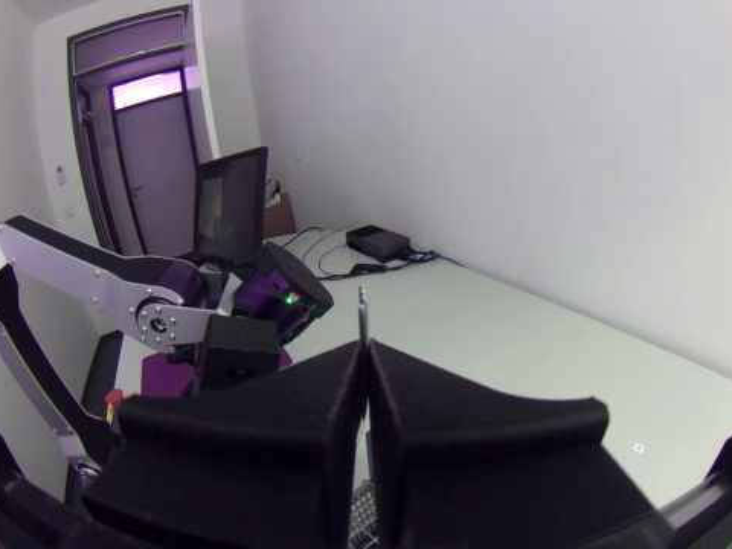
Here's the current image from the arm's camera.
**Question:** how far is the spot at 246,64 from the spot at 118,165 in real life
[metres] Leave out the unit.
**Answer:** 2.41

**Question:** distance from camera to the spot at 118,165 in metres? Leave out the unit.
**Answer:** 3.36

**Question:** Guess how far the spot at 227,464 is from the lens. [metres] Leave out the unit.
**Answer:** 0.04

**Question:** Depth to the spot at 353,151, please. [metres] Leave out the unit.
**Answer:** 1.35

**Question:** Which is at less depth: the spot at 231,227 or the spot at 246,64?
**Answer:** spot at 231,227

